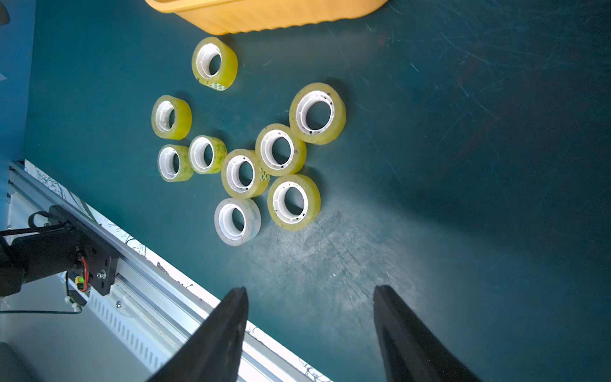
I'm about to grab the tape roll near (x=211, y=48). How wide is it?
Approximately 2.1 inches
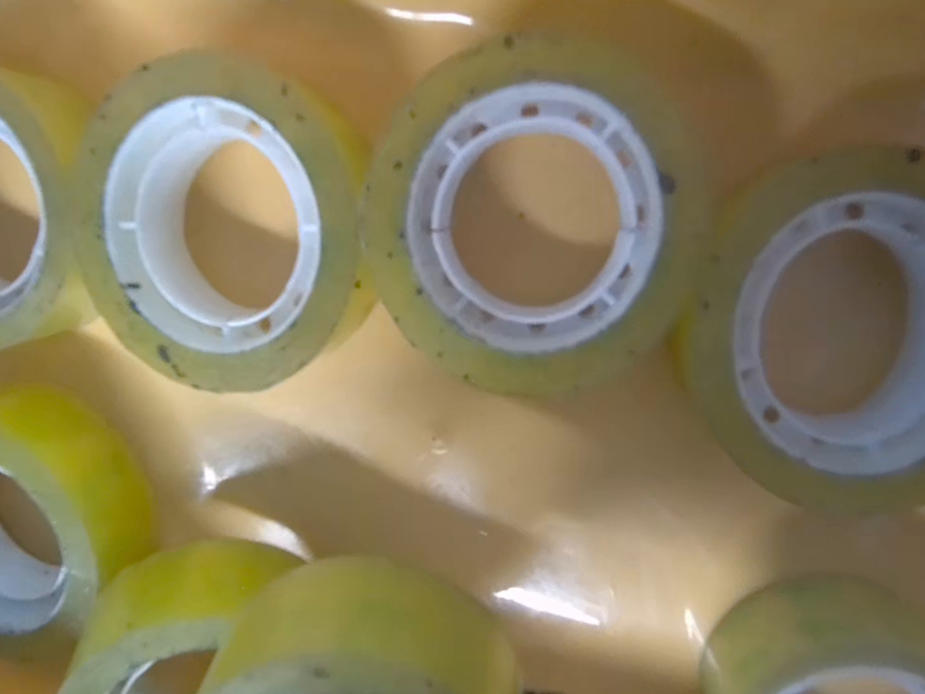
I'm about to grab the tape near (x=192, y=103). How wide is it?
Approximately 1.7 inches
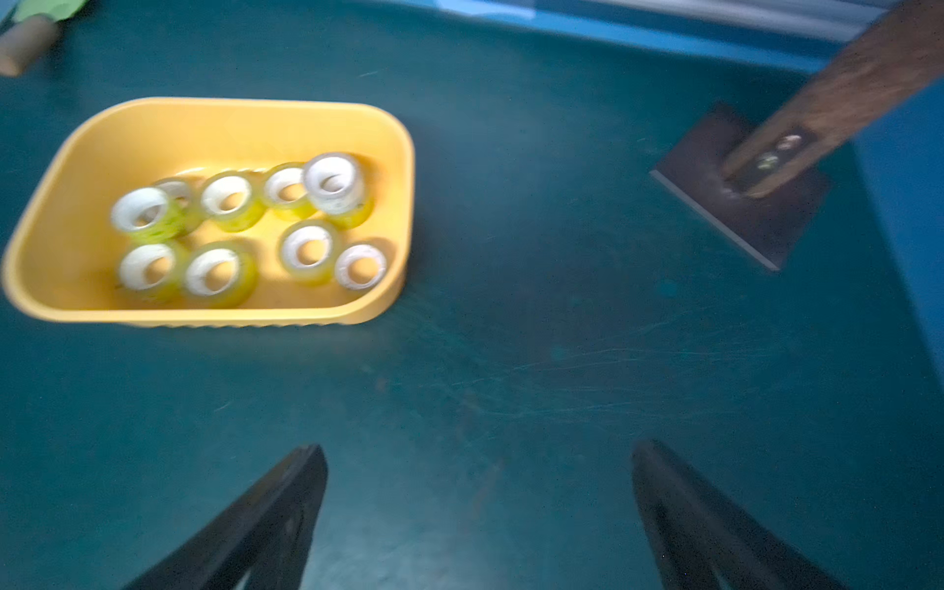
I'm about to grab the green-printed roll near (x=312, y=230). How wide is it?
Approximately 1.9 inches
